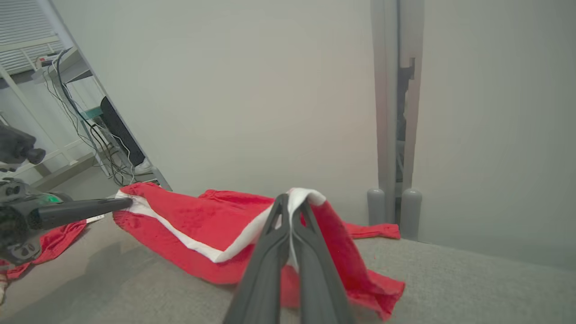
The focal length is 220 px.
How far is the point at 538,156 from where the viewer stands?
0.271 m
